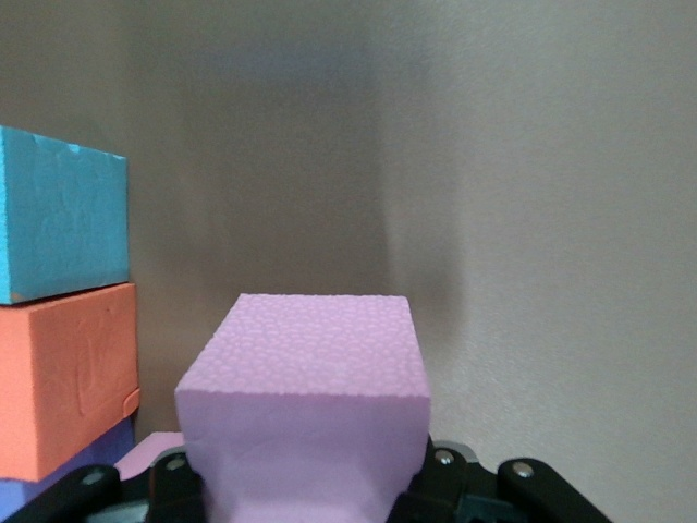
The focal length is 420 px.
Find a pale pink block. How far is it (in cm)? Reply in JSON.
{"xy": [158, 441], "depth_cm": 20.0}
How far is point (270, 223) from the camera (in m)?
0.191
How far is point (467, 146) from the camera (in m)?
0.178
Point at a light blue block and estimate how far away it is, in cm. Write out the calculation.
Position in the image: (63, 220)
Edges: (64, 143), (64, 292)
Apparent size = 292 - 143 = 149 px
Actual size ≈ 5.7 cm
Depth = focal length × actual size / apparent size = 420 × 5.7 / 149 = 16.1 cm
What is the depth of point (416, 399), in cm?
9.6
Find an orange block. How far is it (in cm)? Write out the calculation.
Position in the image: (69, 356)
Edges: (69, 295), (69, 459)
Apparent size = 459 - 295 = 164 px
Actual size ≈ 6.2 cm
Depth = focal length × actual size / apparent size = 420 × 6.2 / 164 = 15.9 cm
